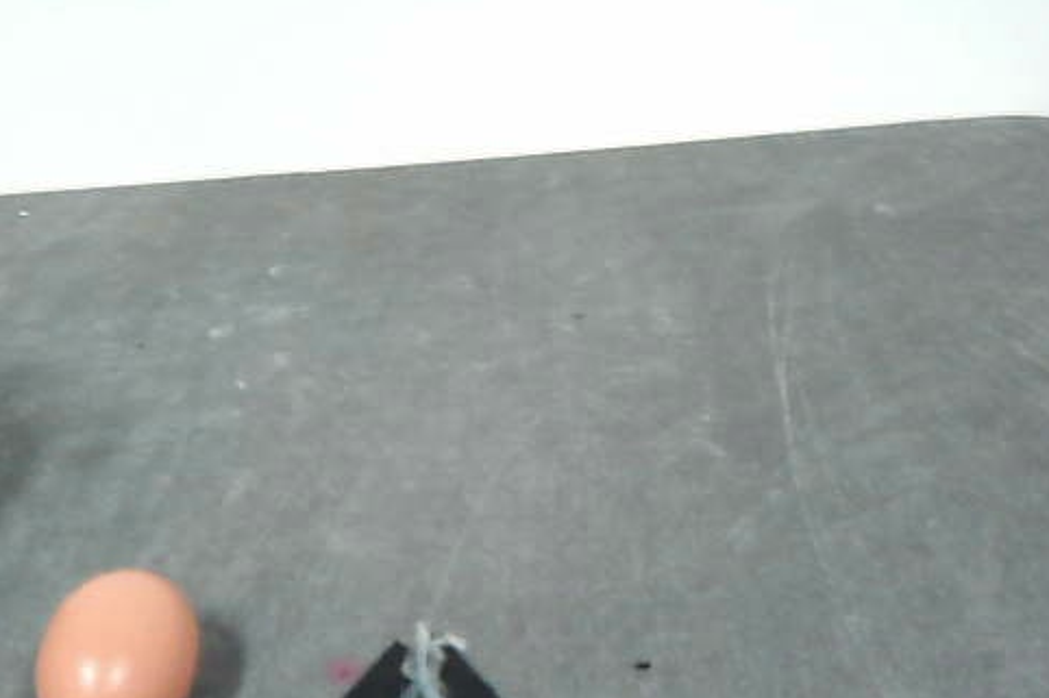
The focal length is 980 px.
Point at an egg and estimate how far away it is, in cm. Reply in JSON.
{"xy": [120, 644], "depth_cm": 26.6}
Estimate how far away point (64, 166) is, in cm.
73.3
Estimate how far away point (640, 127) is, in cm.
70.8
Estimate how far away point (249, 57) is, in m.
0.685
